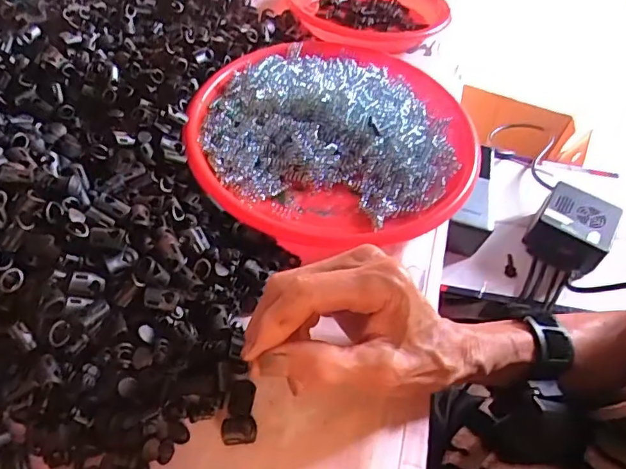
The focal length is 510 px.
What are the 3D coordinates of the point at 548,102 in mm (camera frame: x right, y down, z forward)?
(497, -279, 1118)

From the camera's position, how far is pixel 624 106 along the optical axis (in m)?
1.337

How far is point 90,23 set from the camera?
47.5 cm

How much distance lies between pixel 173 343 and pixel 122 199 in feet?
0.349

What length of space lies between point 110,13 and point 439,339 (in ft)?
1.432

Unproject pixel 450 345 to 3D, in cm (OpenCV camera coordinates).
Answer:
(7.3, 5.9, 27.7)

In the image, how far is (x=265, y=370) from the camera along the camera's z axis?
25.4 centimetres

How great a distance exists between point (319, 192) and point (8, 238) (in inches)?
8.52

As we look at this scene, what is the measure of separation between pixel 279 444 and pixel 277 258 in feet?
0.401

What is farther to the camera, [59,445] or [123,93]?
[123,93]

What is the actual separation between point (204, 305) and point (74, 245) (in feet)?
0.271

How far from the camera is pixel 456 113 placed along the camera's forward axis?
1.457 feet

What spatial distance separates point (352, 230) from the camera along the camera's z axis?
37.1 cm

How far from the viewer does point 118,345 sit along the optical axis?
28.1cm

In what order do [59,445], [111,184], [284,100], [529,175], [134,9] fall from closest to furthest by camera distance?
[59,445] → [111,184] → [284,100] → [134,9] → [529,175]

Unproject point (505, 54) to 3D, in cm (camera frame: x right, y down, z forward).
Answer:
(34.8, -32.7, 95.4)

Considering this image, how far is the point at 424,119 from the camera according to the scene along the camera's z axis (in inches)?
17.20

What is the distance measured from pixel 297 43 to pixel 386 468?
365 millimetres

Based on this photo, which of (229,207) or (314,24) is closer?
(229,207)

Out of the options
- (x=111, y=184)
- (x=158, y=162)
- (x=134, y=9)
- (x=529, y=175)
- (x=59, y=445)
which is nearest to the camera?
(x=59, y=445)

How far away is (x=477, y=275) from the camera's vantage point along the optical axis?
1.851 ft

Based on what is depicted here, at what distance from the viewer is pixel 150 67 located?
42.9cm

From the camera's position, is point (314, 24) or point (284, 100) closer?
point (284, 100)
